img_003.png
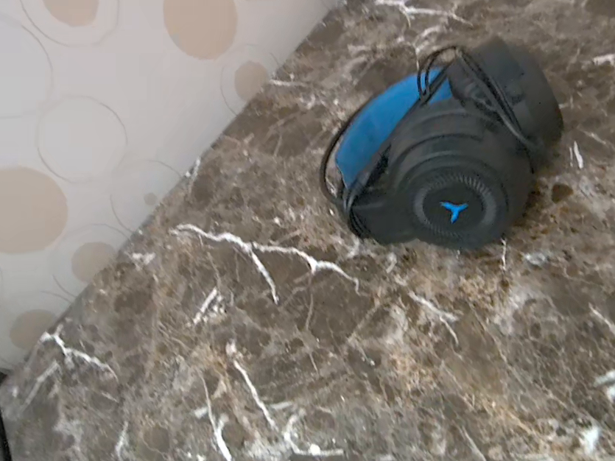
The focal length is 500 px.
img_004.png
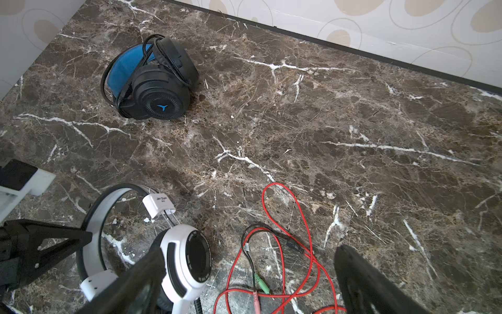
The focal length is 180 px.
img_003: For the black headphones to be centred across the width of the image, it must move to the left.
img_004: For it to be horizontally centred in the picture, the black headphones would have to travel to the right.
